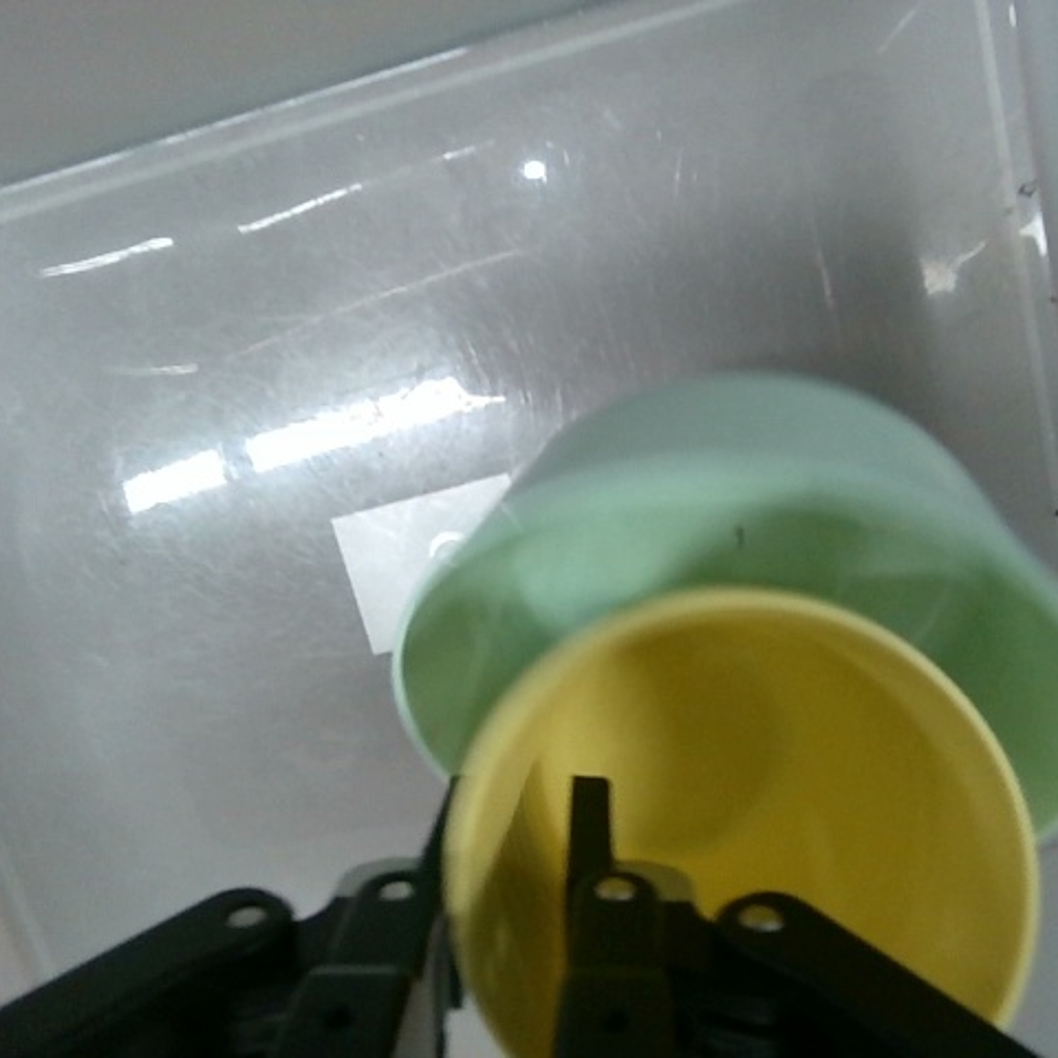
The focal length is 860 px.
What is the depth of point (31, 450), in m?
0.207
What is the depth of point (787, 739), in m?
0.186
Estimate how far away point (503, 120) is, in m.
0.189
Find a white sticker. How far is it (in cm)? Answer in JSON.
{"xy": [389, 545], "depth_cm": 21.0}
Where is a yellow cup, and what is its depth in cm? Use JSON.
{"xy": [781, 748], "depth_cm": 18.8}
